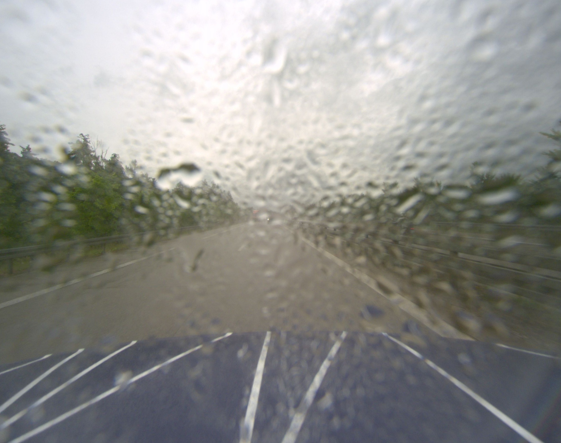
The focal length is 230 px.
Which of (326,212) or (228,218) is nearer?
(228,218)

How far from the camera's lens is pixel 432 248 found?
10.1m

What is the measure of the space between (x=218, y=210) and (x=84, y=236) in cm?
4052

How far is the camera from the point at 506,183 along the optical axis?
63.2ft

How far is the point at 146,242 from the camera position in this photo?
15.3 m

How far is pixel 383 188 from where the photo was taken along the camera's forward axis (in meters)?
36.9

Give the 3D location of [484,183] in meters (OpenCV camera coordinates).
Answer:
(18.62, -3.55, 21.63)

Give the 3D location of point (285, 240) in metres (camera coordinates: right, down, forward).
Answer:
(0.22, 1.25, 14.77)

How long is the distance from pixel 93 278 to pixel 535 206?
26.5m

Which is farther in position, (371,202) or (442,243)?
(371,202)

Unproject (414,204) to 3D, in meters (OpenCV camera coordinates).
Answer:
(17.96, -2.31, 31.36)

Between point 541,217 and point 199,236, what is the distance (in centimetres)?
2607

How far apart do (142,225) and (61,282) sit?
14.4 m

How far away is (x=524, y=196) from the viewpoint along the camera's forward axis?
18417 mm

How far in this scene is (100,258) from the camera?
988cm

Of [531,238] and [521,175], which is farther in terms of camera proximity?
[521,175]

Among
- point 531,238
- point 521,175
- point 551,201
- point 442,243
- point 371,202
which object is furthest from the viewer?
point 371,202

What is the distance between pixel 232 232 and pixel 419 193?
2328 centimetres

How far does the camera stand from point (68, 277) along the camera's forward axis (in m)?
6.66

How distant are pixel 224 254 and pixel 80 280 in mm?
4871

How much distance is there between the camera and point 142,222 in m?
19.0

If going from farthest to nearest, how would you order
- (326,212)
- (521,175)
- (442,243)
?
(326,212)
(521,175)
(442,243)

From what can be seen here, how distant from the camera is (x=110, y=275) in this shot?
678 centimetres
